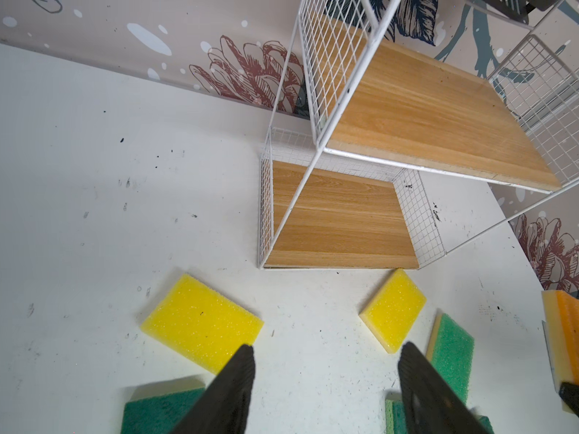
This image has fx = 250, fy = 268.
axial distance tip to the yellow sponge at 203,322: 141 millimeters.
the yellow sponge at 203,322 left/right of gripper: Left.
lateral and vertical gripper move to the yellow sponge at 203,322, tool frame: 139 millimeters left; 145 millimeters down.
